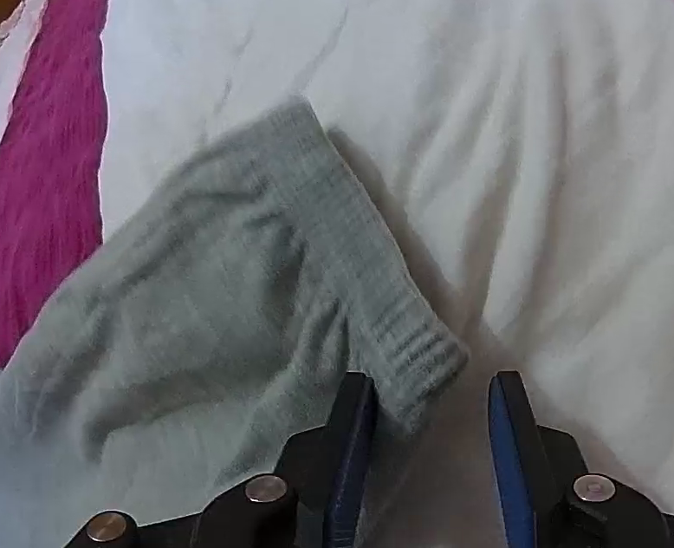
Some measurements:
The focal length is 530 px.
- As seen in the photo, which lies farther from the camera: the spot at (568,329) or the spot at (35,168)?
- The spot at (35,168)
- How far away does the spot at (660,193) sit from the point where this was shot in cm?
- Around 12.6 cm
- The spot at (272,252) closer than 6.7 cm to the lens? Yes or no?
- No
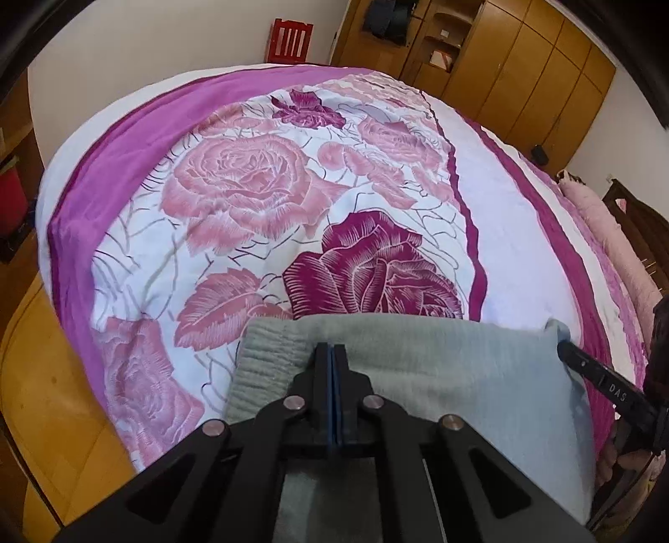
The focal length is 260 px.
- As seen in the photo, which lies farther from the camera: the spot at (480,122) or the spot at (351,486)?
- The spot at (480,122)
- How far away does the spot at (141,296) sit from the point where this was shot in cm?
- Around 11.9 cm
- The spot at (539,285) closer than 40 cm to the lens? Yes or no?
- Yes
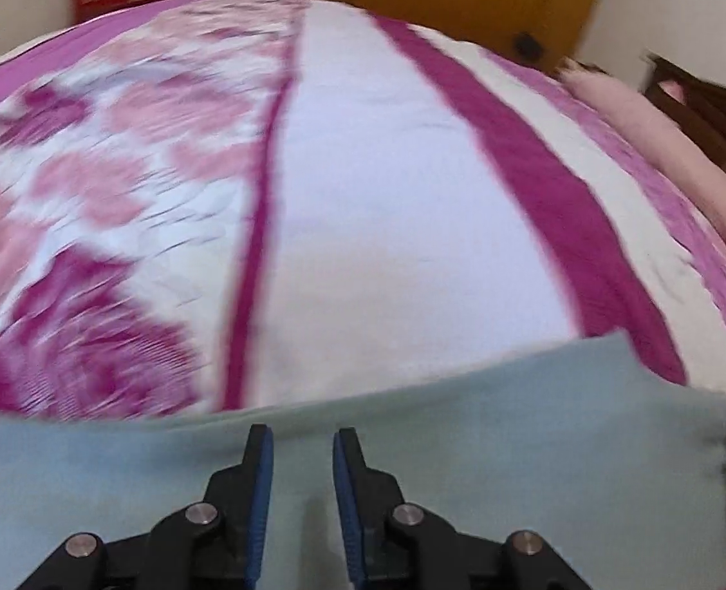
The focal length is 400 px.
- As seen in the photo, which lies farther from the camera: the spot at (164,56) or the spot at (11,104)?
- The spot at (164,56)
- How far away does the spot at (132,476) sit from the point where this was shot in cm?
- Around 11.3 cm
- The spot at (437,13) closer than 500 cm to the lens? Yes or no?
- Yes
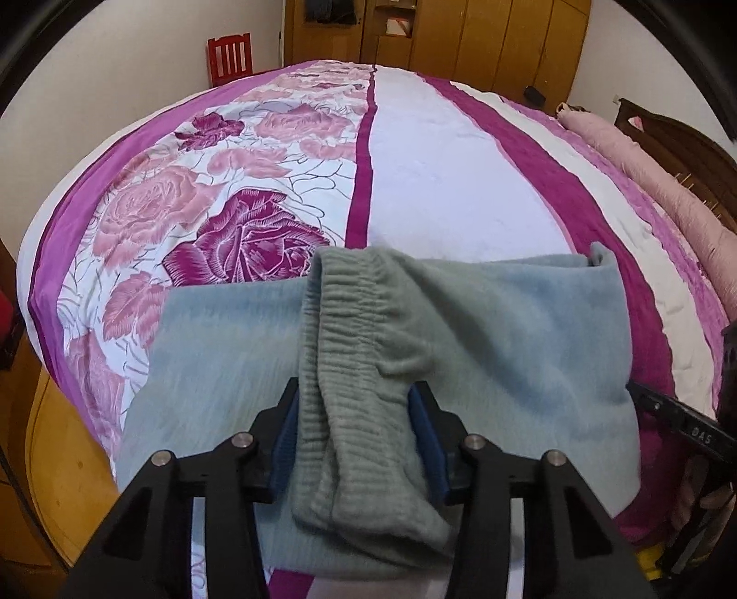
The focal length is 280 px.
- As seen in the photo, which lies farther from the camera: the spot at (383,183) or the spot at (316,397)?
- The spot at (383,183)
- How far away does the spot at (551,388) sit from the point where this was shot in cm?
- Around 12.5 cm
- The spot at (281,435) closer than 20 cm to the lens? Yes or no?
- Yes
